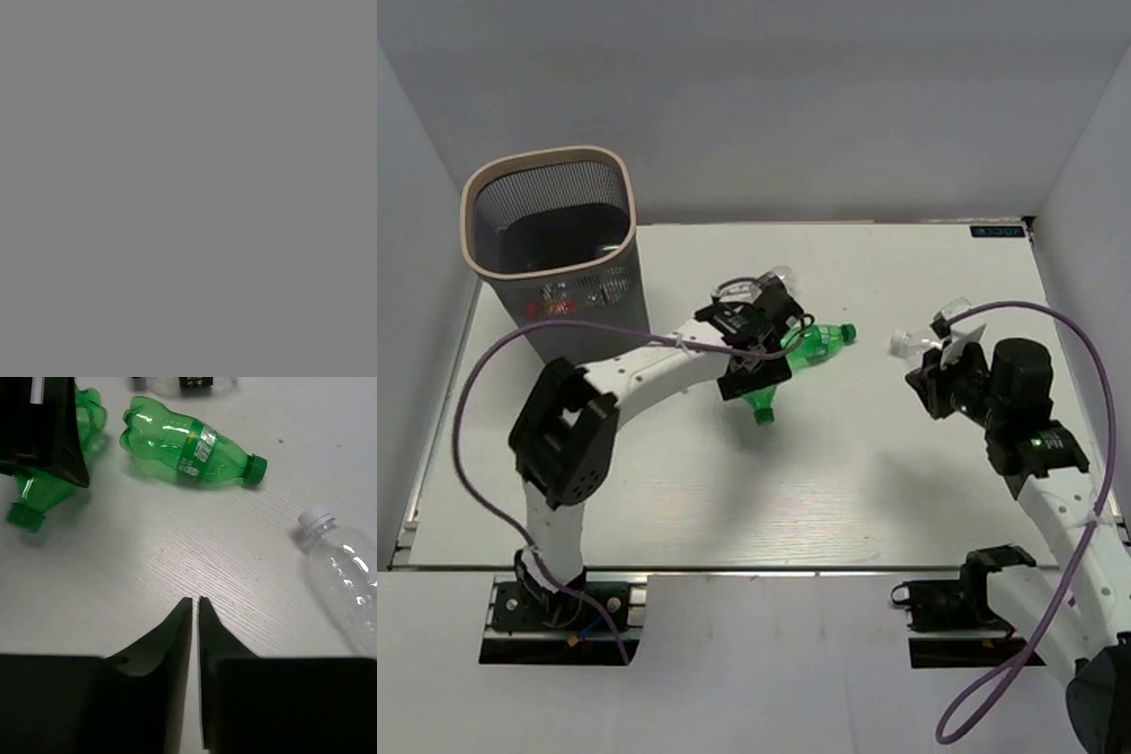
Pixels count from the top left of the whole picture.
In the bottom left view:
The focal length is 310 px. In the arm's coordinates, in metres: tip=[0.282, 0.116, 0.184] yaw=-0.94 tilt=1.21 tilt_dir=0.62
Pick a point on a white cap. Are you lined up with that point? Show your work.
White cap: at (316, 519)
Where the gripper would land if lowered vertically: (196, 639)
Error right in the image ≈ 0.116 m
Error up in the image ≈ 0.113 m
Image right, in the arm's axes = (cos(yaw), sin(yaw)) = (cos(-0.94), sin(-0.94)) = (0.590, -0.808)
Image up, in the arm's axes = (-sin(yaw), cos(yaw)) = (0.808, 0.590)
Move = error right × image right + error up × image up = 0.116 × (0.590, -0.808) + 0.113 × (0.808, 0.590) = (0.160, -0.027) m
Target = tip + move = (0.282, 0.116) + (0.160, -0.027) = (0.442, 0.089) m
Distance to move = √(0.160² + (-0.027)²) = 0.162 m
Lined up (within 0.02 m)? 0.162 ≥ 0.02, so no
